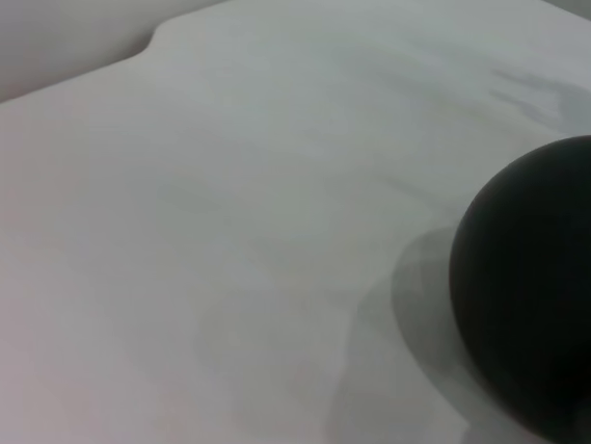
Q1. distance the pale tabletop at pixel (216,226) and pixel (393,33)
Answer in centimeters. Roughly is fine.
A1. ~31 cm

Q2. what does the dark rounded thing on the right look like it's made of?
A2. maybe black plastic or rubber

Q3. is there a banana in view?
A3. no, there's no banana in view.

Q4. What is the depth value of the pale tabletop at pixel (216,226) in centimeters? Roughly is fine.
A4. ~31 cm

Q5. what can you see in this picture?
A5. a dark rounded object at the right edge, a pale flat surface with soft shadows on it, and a bit of grey background.

